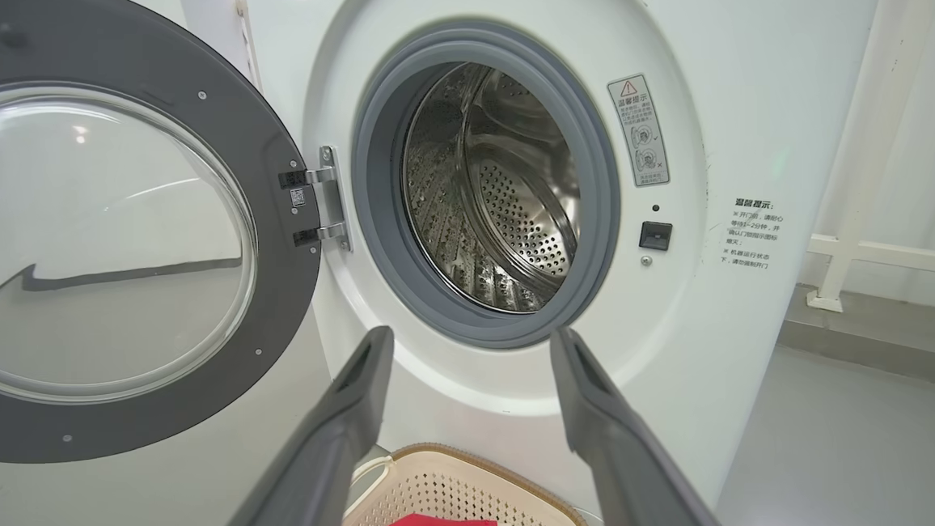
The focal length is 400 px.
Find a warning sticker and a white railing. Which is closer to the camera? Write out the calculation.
Warning sticker: at (630, 93), depth ≈ 29.8 cm
White railing: at (867, 121), depth ≈ 87.3 cm
Compare the depths: 29.8 < 87.3
Closer to the camera: warning sticker
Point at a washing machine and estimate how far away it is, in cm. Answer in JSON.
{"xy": [522, 159], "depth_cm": 76.7}
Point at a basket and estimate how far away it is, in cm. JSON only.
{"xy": [443, 483], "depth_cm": 58.9}
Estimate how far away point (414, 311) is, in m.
0.551
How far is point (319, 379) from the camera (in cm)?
99.0
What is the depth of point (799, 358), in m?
0.948
